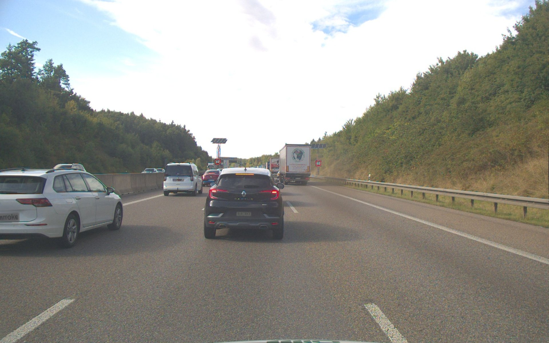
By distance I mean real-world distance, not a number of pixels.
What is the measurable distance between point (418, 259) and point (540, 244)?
3668 millimetres

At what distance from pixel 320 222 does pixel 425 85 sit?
57.1 metres

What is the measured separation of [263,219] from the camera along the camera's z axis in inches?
383

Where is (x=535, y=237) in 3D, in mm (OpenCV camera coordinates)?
(6072, 1556, 10949)

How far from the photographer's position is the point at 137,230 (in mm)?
11596

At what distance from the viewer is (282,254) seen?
8.54m

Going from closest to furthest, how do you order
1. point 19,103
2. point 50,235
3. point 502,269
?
point 502,269 < point 50,235 < point 19,103

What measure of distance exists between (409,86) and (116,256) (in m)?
70.8

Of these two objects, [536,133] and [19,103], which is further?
[19,103]

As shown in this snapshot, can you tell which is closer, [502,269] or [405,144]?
[502,269]

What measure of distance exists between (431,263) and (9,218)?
713 centimetres

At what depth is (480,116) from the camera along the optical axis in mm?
35124

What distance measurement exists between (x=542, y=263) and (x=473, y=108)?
30375 mm

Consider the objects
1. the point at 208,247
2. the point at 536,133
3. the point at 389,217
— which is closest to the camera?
the point at 208,247

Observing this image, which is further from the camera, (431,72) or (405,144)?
(431,72)

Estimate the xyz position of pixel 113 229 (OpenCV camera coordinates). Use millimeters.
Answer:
(-4023, 1403, 11216)

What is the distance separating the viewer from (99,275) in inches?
263

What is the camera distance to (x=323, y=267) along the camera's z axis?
24.0 ft

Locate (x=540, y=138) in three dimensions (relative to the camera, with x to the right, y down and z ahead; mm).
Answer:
(14026, -1552, 24742)

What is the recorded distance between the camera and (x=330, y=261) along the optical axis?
7.81 m

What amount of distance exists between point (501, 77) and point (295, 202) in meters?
31.4

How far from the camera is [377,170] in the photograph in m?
49.3

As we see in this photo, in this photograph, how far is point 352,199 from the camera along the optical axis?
80.4 ft
